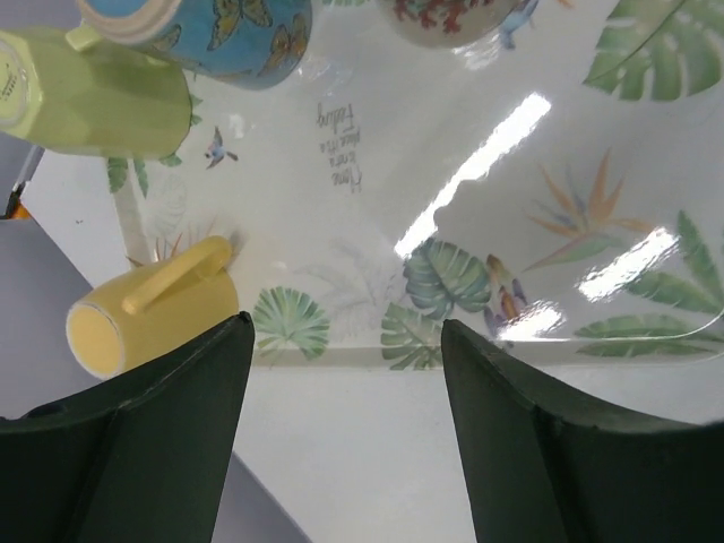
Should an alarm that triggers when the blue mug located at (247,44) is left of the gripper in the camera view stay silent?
no
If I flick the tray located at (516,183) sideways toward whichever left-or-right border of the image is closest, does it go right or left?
right
